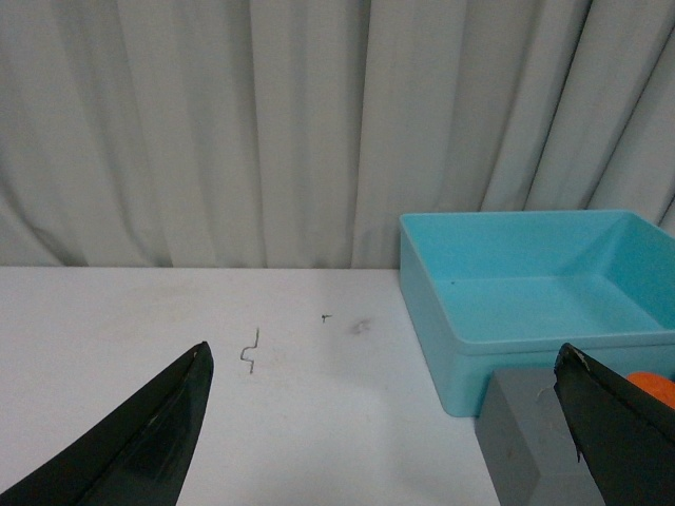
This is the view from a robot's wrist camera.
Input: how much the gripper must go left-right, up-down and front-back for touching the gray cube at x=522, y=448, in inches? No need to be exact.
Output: 5 to the right; 7 down; 4 forward
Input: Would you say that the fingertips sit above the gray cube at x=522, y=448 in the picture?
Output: yes
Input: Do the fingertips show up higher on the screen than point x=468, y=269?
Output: no
